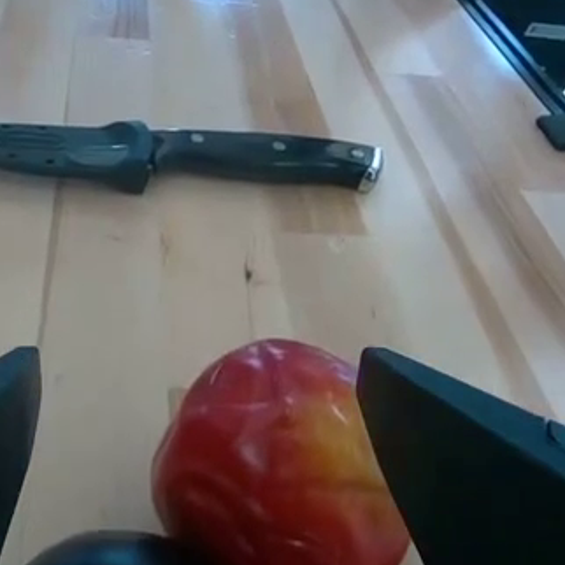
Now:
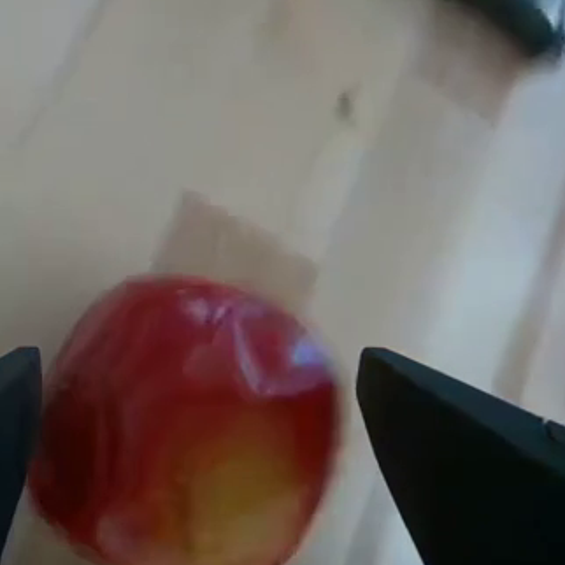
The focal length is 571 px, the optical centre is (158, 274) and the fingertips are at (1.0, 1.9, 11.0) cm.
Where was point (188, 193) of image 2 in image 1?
[173, 389]
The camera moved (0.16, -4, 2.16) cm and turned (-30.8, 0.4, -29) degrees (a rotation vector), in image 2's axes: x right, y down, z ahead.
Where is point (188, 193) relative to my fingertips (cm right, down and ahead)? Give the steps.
Match in image 1: (173, 389)
Lens distortion: small
Corrected for the turn = (173, 389) rotated by (30.8, -0.4, 29) degrees = (190, 78)
Parallax in y = 78 − 193 = -115 px
Pixels from centre = 78 − 274 = -196 px
Depth = (focal length × move down − pixels from centre × move ahead) / parallax = (571 × (-4) − (-196) × 2.16) / (-115) = (-2284 − (-423.36)) / (-115) = -1860.64 / (-115) = 16.2 cm
Right of the camera = (x − centre x) × depth / focal length = (188 − 158) × 16.2 / 571 = 0.9 cm
Down from the camera = (y − centre y) × depth / focal length = (193 − 274) × 16.2 / 571 = -2.3 cm
Offset = (right, down, depth) − fingertips = (0.9, -2.3, 16.2) − (1.0, 1.9, 11.0) = (-0.1, -4.2, 5.2) cm
Between the fingers? no
